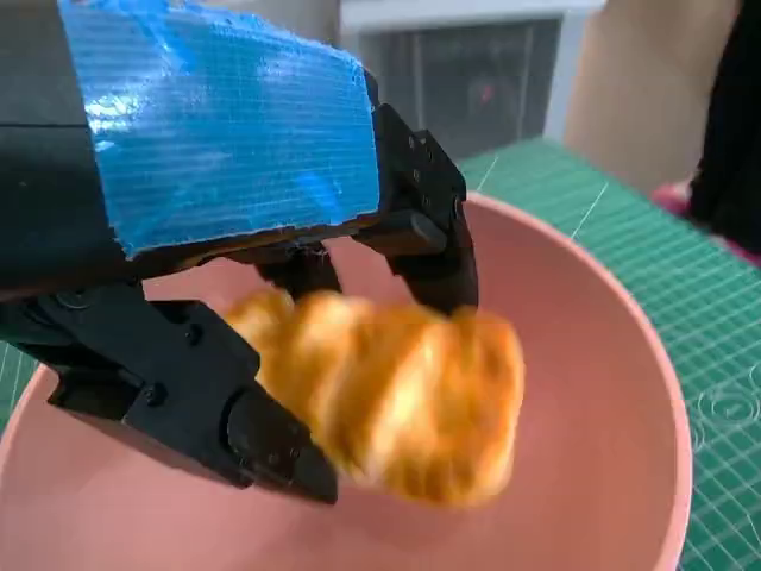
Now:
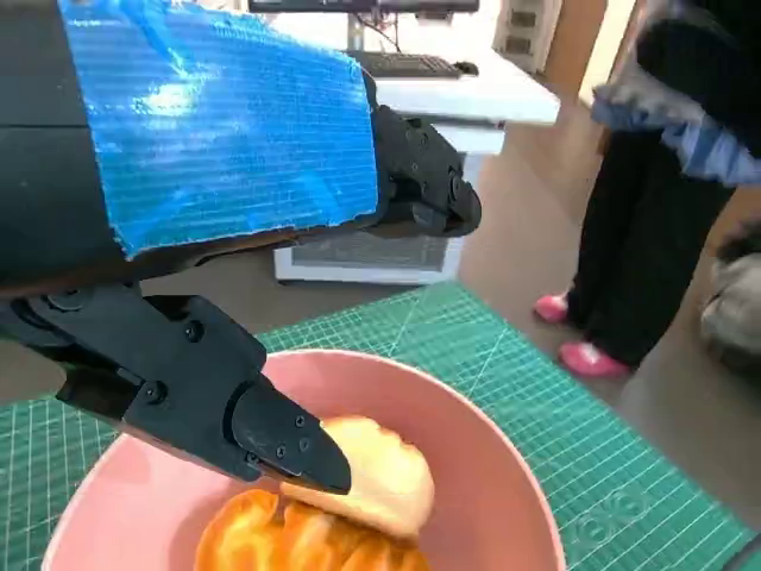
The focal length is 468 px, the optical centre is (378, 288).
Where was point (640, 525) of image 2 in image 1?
out of view
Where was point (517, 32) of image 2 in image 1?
out of view
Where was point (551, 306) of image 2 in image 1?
[670, 197]
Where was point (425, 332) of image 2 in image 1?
[506, 192]
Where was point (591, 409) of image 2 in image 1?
[725, 269]
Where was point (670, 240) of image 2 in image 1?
out of view
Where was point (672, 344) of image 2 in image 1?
out of view
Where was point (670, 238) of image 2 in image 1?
out of view
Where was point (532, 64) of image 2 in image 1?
out of view
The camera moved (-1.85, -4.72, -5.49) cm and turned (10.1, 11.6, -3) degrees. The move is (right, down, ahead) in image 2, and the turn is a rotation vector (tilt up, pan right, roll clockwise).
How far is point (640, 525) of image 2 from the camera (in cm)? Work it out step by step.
Match in image 1: out of view, so can't triangulate
Depth by eye ≈ 29.9 cm
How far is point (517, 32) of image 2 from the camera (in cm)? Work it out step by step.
Match in image 1: out of view, so can't triangulate
Depth by eye ≈ 384.1 cm
